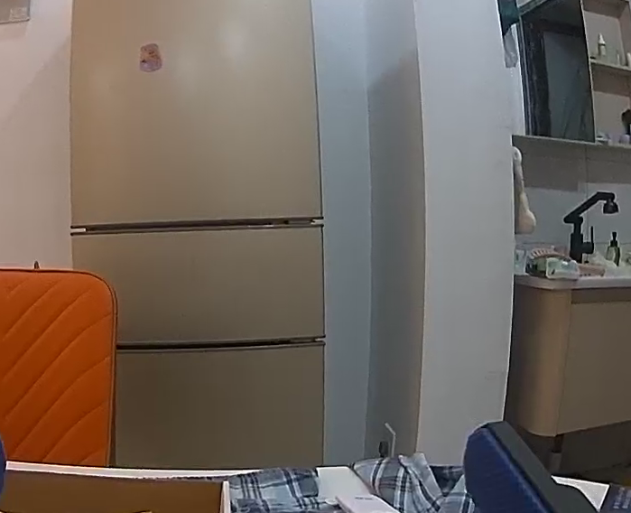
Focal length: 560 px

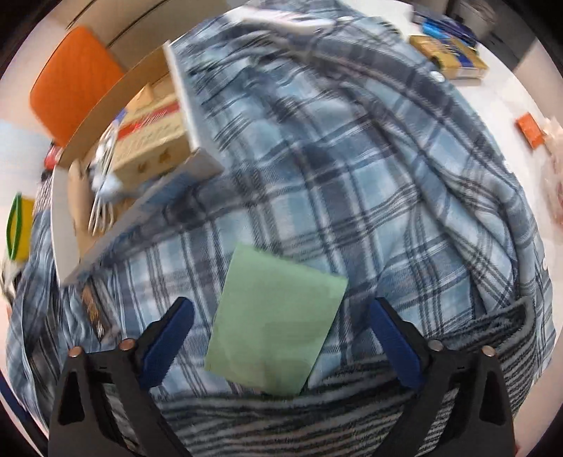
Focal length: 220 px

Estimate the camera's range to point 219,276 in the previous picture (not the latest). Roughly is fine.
111 cm
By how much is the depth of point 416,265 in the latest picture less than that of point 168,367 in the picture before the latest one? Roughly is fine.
99 cm
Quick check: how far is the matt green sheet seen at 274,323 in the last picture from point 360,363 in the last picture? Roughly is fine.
6 cm
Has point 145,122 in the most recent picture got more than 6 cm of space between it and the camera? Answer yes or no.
yes
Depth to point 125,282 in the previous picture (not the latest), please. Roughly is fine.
108 cm
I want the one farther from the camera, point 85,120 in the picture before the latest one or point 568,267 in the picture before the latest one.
point 568,267 in the picture before the latest one
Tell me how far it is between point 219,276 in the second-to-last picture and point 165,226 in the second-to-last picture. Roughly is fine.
15 cm
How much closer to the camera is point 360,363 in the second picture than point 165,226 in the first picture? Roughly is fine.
98 cm
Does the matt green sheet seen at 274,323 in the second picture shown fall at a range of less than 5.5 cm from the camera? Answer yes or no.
no
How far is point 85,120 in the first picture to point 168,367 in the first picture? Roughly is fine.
54 cm
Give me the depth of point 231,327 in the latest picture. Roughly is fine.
13 cm
